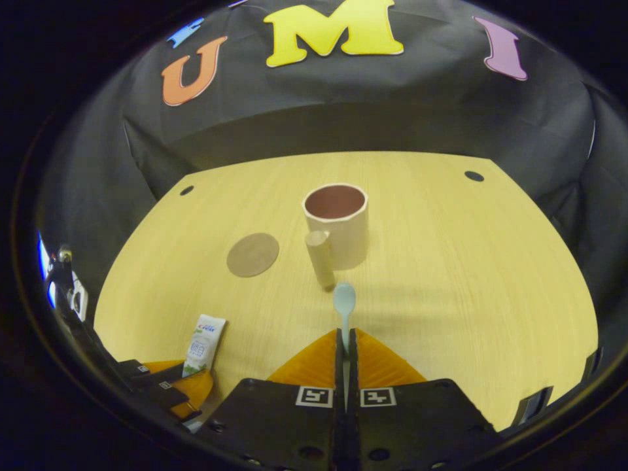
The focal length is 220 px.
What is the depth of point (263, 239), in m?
0.341
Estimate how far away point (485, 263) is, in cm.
27.0
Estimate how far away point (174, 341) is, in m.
0.217
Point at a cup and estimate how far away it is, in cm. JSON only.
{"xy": [335, 203], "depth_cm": 27.4}
